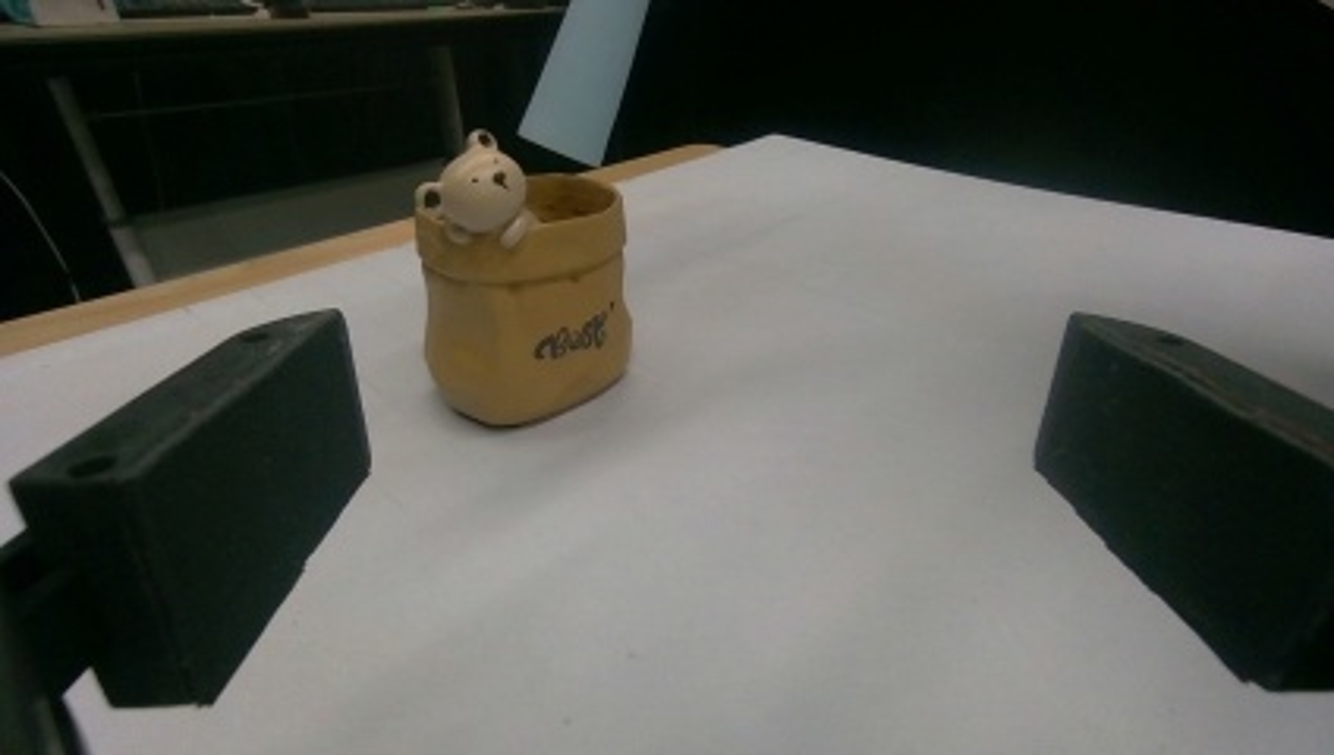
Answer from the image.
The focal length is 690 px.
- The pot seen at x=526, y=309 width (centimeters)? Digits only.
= 7.1
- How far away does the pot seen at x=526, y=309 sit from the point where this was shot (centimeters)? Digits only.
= 24.0
